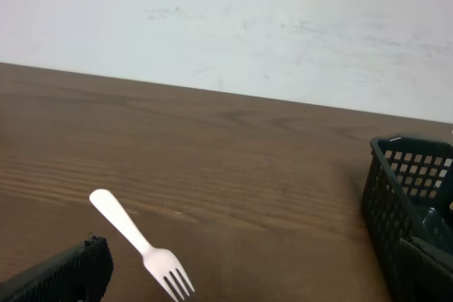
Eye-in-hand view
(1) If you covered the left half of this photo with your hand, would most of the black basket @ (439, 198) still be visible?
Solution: yes
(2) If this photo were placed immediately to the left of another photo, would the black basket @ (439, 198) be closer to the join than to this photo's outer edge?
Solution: yes
